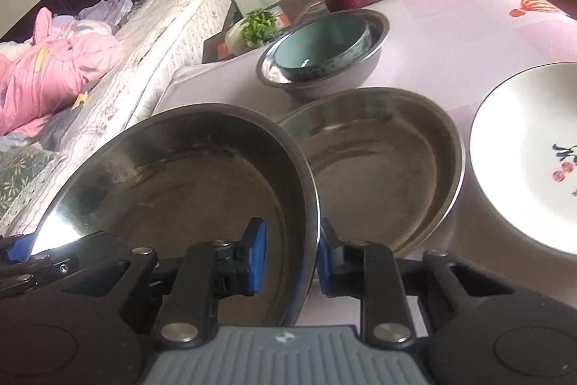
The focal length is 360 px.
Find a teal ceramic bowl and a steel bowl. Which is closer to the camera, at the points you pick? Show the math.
Teal ceramic bowl: at (327, 44), depth: about 43.5 cm
Steel bowl: at (356, 73), depth: about 37.5 cm
Depths: 37.5 < 43.5
Closer: steel bowl
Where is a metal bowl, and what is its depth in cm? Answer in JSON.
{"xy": [184, 177], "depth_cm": 20.7}
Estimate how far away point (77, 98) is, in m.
0.771
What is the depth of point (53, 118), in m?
0.799
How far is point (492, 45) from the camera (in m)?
0.352
